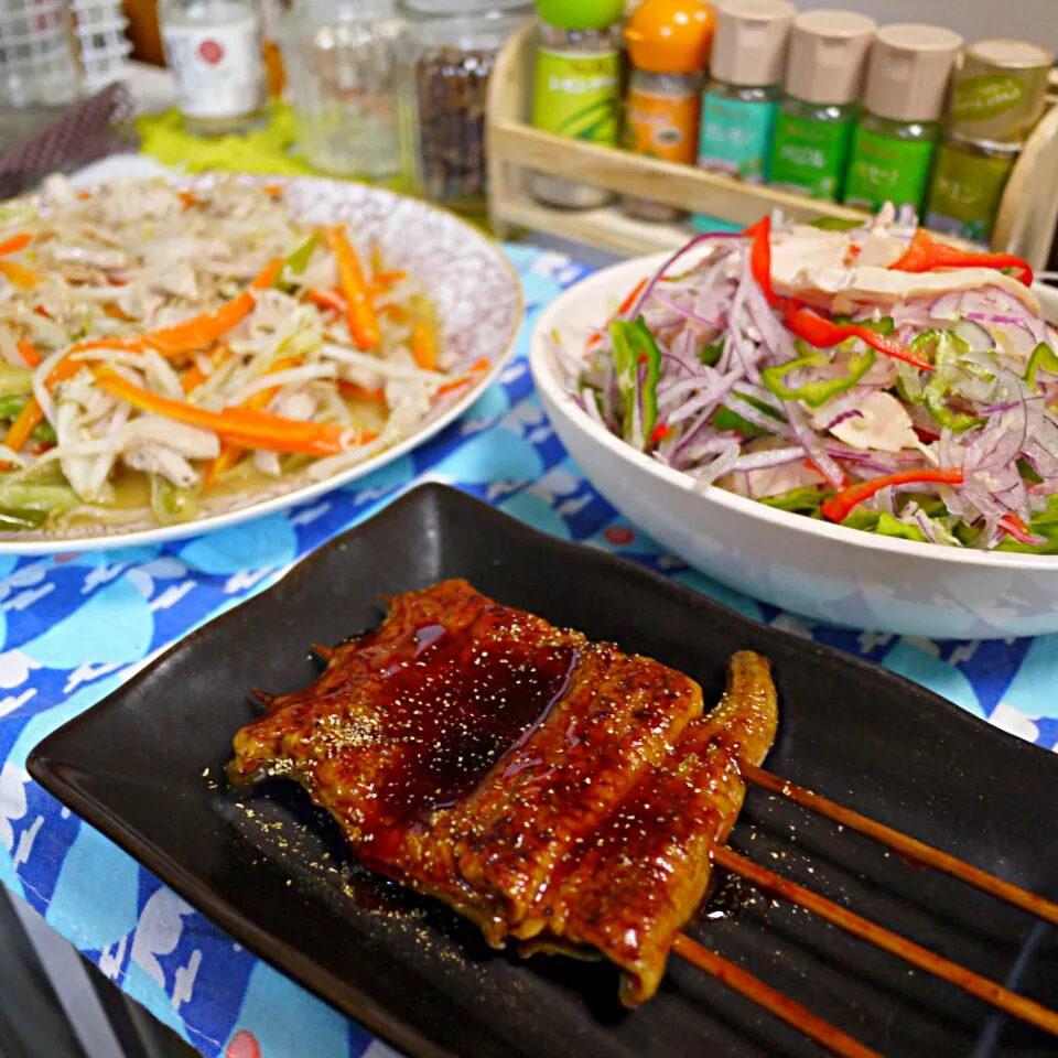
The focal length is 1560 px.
How far away does the spice bottle with green cap near (985, 132) sit from the point where this was shot?
=> 654 mm
Please tell me how long the spice bottle with green cap near (985, 132) is.
=> 85 mm
Compute the norm of the vector from the spice bottle with white cap near (820, 103) to the spice bottle with green cap near (985, 132).
=> 76 mm
Please tell me the depth of the spice bottle with white cap near (820, 103) as seen from the camera.
=> 692 mm
